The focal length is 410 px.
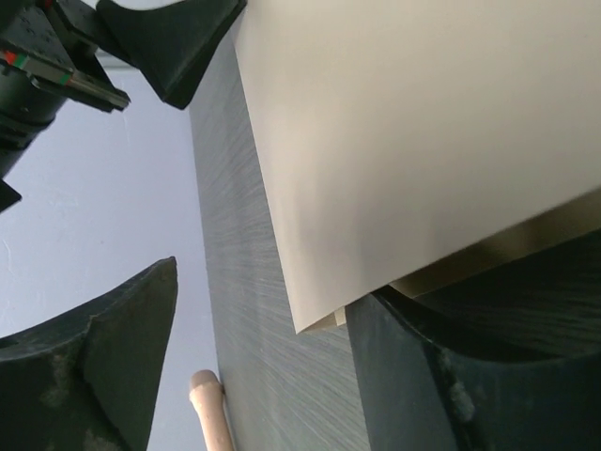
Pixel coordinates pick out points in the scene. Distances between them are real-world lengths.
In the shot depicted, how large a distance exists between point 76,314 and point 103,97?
167mm

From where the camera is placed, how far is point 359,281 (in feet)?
0.429

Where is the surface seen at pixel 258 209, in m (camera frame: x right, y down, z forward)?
(-0.033, -0.012, 0.315)

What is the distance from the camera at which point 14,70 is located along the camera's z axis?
7.84 inches

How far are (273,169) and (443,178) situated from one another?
11.6 cm

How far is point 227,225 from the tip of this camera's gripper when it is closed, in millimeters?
298

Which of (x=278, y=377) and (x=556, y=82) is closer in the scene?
(x=556, y=82)

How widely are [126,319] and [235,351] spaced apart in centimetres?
39.0

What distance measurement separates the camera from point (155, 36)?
248mm

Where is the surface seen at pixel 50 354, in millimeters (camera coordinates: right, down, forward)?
(-41, 21, 62)

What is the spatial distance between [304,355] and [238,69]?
0.761 feet

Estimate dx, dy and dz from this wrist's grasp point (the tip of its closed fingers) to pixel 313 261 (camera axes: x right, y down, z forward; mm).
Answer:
(21, -2, 26)

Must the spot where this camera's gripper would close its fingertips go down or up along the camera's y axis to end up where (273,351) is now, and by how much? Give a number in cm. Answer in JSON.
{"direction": "down", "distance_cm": 8.1}

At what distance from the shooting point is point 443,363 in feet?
0.227

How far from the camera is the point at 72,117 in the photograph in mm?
612

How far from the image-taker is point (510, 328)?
107mm

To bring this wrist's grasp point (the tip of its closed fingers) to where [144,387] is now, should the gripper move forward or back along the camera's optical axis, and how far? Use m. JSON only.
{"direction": "back", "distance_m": 0.040}

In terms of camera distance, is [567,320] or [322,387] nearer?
[567,320]

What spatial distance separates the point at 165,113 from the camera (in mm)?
662

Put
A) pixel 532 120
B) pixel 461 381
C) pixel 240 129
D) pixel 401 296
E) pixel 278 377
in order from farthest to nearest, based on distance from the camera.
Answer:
pixel 240 129, pixel 278 377, pixel 401 296, pixel 532 120, pixel 461 381

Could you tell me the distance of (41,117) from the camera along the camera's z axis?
8.88 inches

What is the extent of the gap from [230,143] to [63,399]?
1.119 feet

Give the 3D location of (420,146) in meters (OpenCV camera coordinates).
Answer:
(0.032, -0.022, 0.114)

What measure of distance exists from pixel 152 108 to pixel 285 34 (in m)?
0.533

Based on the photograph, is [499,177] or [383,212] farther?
[383,212]

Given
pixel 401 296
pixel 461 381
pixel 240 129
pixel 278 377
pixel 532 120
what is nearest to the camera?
pixel 461 381

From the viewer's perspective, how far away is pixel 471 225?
101 millimetres
